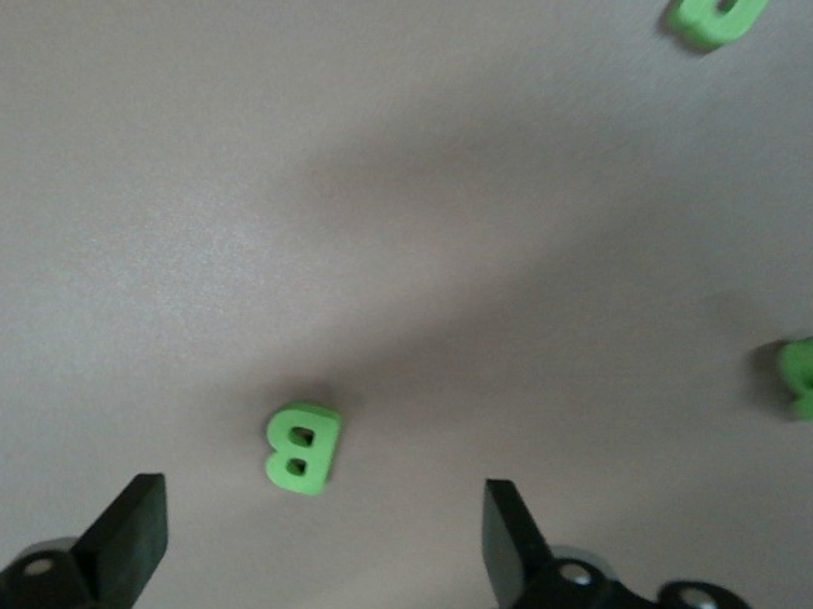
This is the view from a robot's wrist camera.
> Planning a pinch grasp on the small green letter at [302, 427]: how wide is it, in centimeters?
Looks like 2.5 cm.
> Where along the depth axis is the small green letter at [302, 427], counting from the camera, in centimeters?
That's 21.6 cm.
